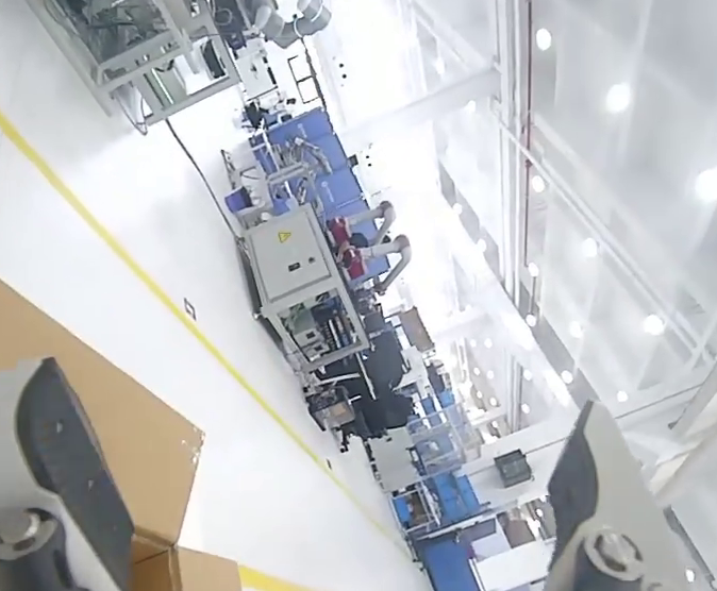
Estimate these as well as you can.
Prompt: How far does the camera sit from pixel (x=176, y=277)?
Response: 3.17 metres

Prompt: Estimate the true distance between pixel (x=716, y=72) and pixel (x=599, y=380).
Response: 3.66 metres

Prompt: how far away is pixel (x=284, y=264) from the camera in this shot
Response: 4.89 metres

